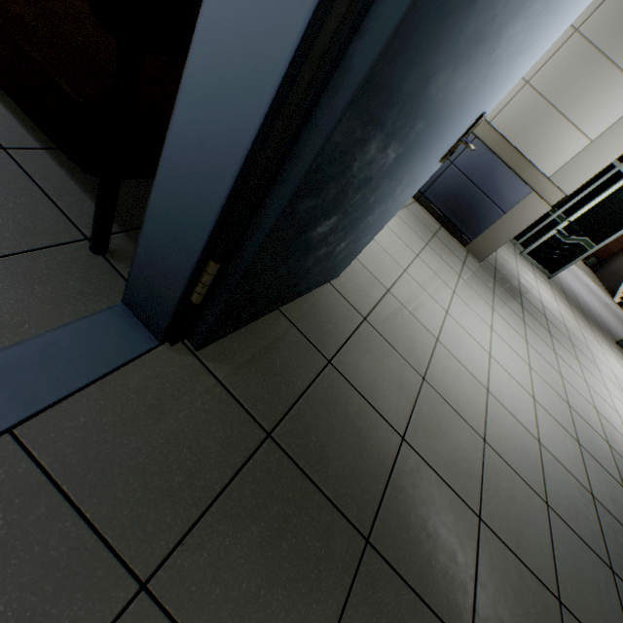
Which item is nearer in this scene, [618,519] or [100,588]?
[100,588]

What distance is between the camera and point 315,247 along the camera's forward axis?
111 centimetres

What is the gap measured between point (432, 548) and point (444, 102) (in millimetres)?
1547

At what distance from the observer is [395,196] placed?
1.32 meters

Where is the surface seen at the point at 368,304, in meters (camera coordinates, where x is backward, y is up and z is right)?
(-2.03, 0.05, 0.37)

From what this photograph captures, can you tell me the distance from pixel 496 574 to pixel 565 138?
4.15 m

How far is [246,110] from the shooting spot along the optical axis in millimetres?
578

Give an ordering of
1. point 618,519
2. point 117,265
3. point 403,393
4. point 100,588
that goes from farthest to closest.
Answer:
1. point 618,519
2. point 403,393
3. point 117,265
4. point 100,588

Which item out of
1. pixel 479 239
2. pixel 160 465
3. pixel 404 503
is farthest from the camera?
pixel 479 239

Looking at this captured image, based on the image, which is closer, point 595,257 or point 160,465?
point 160,465

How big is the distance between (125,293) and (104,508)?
624 millimetres

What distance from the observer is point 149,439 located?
0.91 m

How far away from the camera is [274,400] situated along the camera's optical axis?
3.99ft

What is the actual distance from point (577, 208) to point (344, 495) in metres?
7.62

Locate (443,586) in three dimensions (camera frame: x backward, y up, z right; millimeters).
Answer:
(-1146, -1012, 485)

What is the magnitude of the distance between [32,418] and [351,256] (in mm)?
1434

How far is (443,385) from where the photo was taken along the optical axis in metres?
1.94

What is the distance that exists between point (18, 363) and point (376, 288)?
188 cm

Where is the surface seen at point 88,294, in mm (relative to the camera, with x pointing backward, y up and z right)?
(-1059, 58, -759)

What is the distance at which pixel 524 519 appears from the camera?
162 centimetres

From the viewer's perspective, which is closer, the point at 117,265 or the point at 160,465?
the point at 160,465

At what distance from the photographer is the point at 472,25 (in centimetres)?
63

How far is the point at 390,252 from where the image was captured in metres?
2.75
